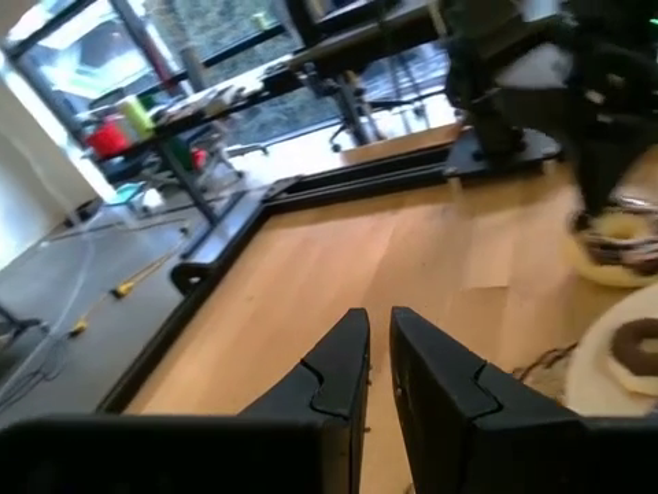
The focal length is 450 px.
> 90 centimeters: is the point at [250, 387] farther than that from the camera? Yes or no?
No.
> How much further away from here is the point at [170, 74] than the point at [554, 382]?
402 centimeters.
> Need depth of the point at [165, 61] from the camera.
426 centimeters.
